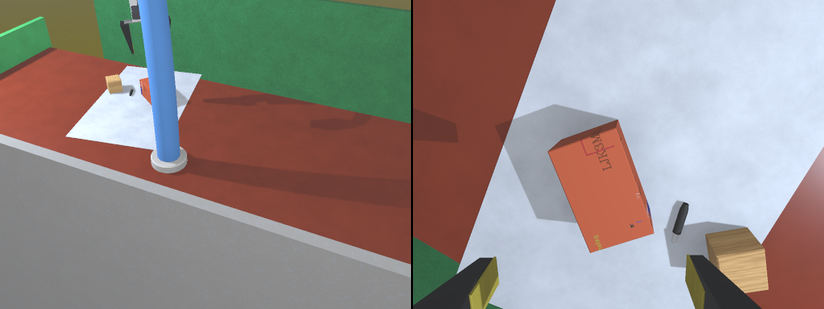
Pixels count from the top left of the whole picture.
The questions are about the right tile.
| more distant: the plug at pixel column 680, row 222 or the box at pixel column 603, row 186 | the plug |
| the cube at pixel column 739, row 258 distance from lens | 267 mm |
| pixel column 424, row 171 range from camera | 303 mm |
| Euclidean distance the box at pixel column 603, row 186 to the plug at pixel column 680, row 222 | 99 mm |
| pixel column 788, row 106 depth from viewpoint | 276 mm |
| measured distance pixel column 577, row 44 to the cube at pixel column 739, row 258 | 237 mm |
| pixel column 577, row 44 camera distance | 269 mm |
| distance from camera to pixel column 533, row 226 | 313 mm |
